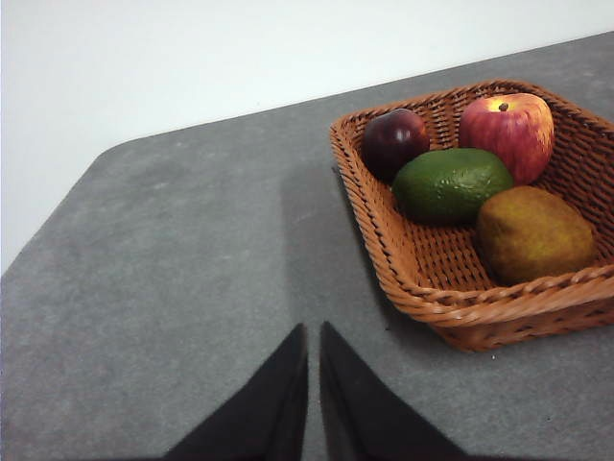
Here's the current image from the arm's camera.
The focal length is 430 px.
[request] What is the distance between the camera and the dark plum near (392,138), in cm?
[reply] Around 37.9 cm.
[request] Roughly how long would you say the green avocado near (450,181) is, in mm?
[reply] Approximately 85 mm.
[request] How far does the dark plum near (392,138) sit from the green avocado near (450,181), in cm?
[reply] It's about 9.0 cm.
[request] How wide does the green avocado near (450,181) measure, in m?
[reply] About 0.056 m, judging by the image.
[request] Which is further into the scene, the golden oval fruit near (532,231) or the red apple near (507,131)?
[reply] I'd go with the red apple.
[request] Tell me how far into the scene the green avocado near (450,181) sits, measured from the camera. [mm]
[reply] Depth: 306 mm.
